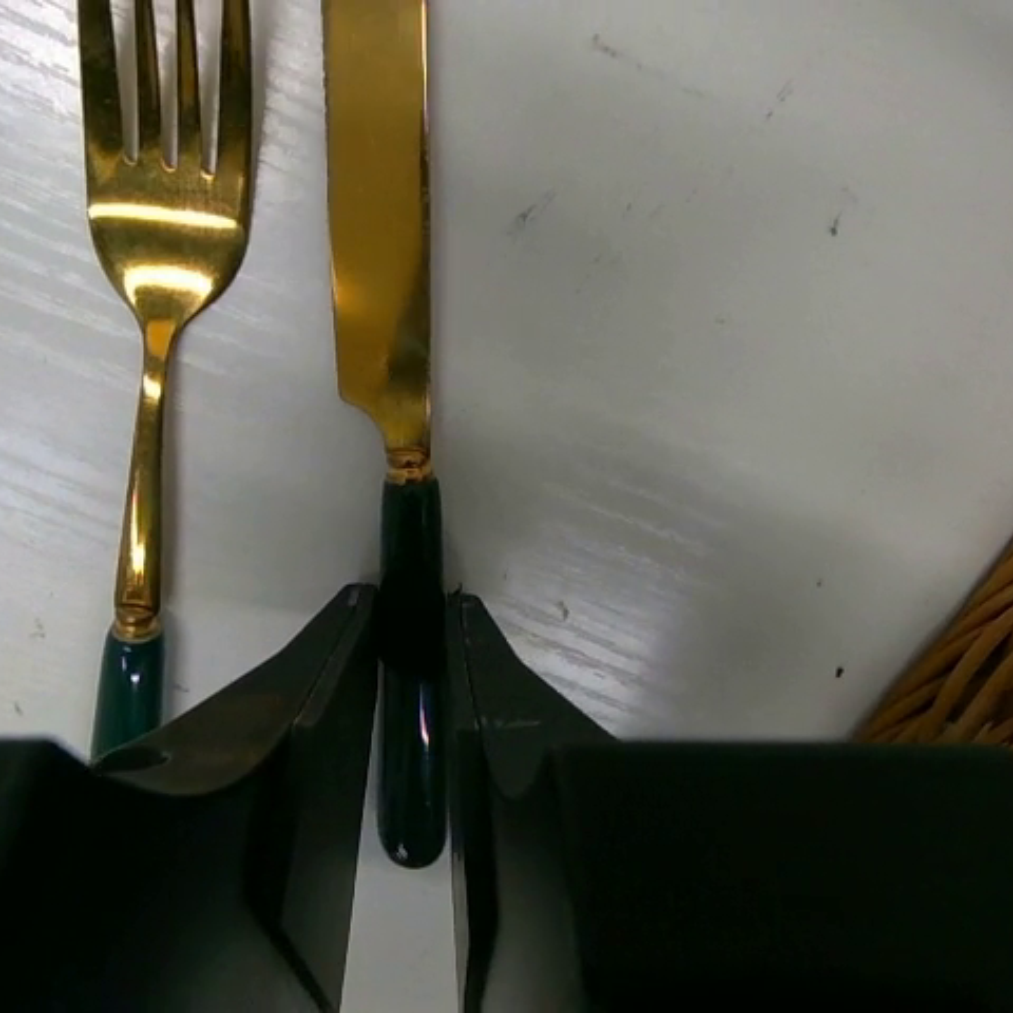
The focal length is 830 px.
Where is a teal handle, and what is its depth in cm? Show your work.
Pixel: (127, 716)
Edges: (98, 694), (162, 698)
Size in pixels = √((162 - 98)² + (698 - 694)²) = 64 px
True size ≈ 1.1 cm
Distance = focal length · true size / size in pixels = 830 · 1.1 / 64 = 14.3 cm
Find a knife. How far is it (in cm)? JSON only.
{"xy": [370, 36], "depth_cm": 11.4}
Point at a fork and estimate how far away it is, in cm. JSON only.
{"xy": [169, 220], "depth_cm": 12.2}
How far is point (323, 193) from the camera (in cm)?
12.4
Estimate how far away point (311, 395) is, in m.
0.135
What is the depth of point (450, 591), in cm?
15.0
